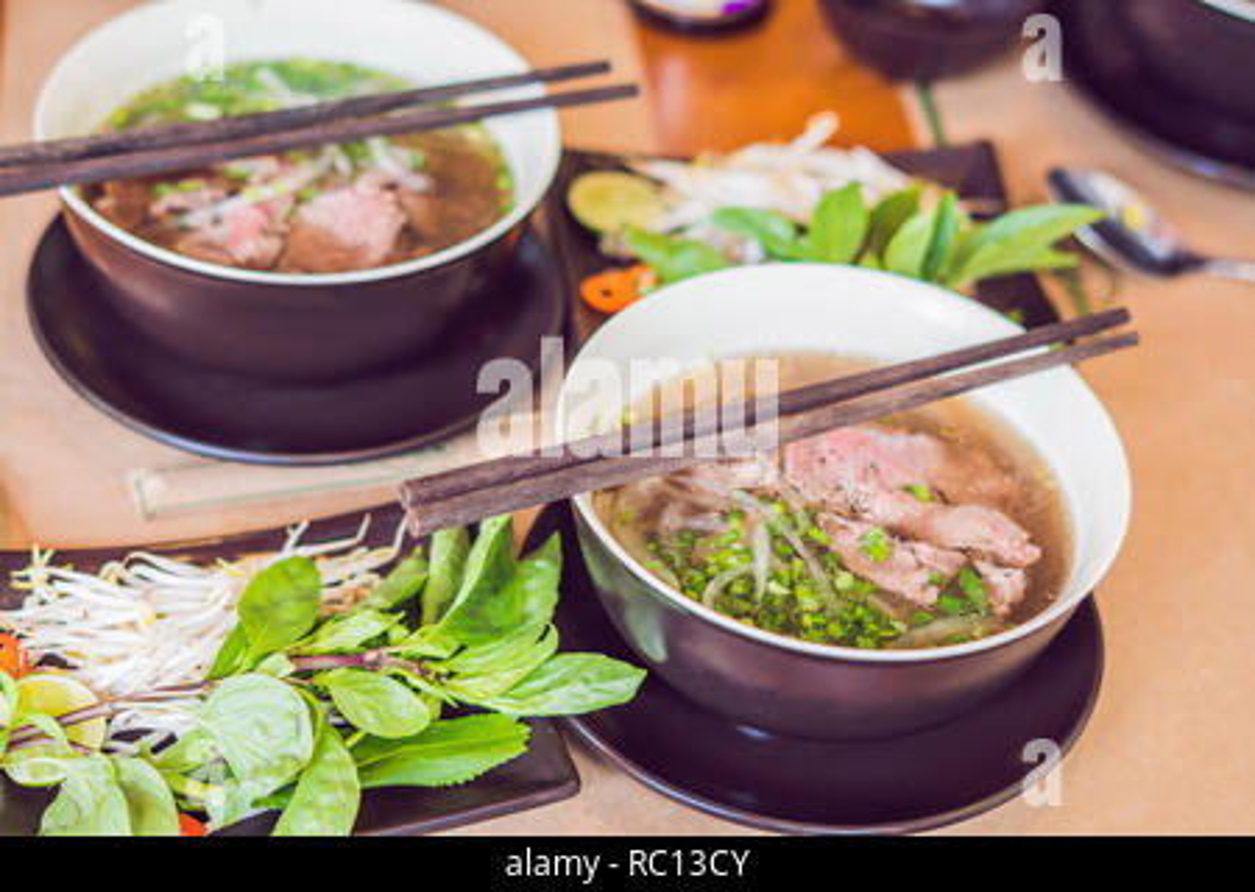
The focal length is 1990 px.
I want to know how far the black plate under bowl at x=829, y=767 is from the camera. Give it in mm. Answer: Maybe 593 millimeters.
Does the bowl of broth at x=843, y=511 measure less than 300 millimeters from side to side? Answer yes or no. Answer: Yes.
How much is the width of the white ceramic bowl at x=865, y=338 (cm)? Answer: Around 19.6 centimeters across.
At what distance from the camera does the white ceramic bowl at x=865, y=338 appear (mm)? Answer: The depth is 690 millimeters.
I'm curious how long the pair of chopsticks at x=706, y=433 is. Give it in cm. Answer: 22.1 centimeters.
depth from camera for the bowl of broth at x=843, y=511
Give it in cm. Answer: Approximately 63.5 centimeters.
